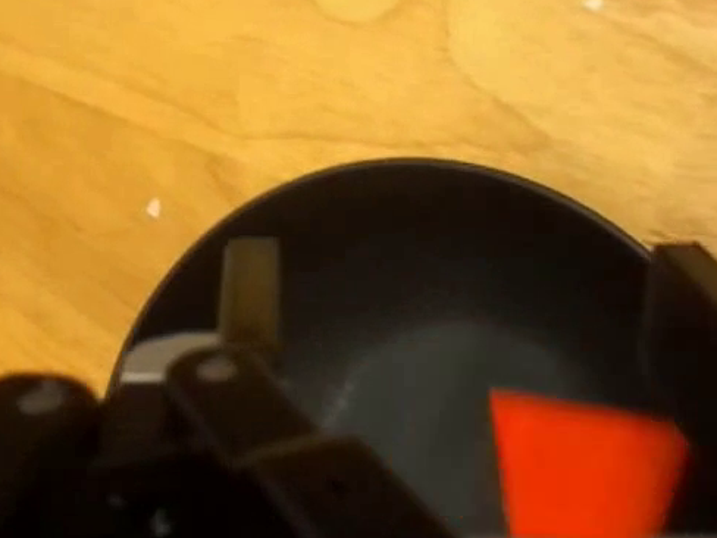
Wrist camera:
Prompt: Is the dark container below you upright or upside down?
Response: Upright

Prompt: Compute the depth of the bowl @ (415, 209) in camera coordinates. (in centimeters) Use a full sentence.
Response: The bowl @ (415, 209) appears at a camera distance of 29 cm.

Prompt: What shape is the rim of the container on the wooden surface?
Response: The rim is round.

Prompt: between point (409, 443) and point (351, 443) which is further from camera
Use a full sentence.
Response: Of the two, point (409, 443) and point (351, 443), the farther is point (409, 443).

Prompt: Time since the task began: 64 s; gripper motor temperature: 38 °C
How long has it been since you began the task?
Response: 64 s

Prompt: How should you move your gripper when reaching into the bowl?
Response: Lower it slowly and keep the fingers clear of the rim so the bowl doesn't tip or slide.

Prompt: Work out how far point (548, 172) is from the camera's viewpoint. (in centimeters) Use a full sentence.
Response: Point (548, 172) appears at a camera distance of 31 cm.

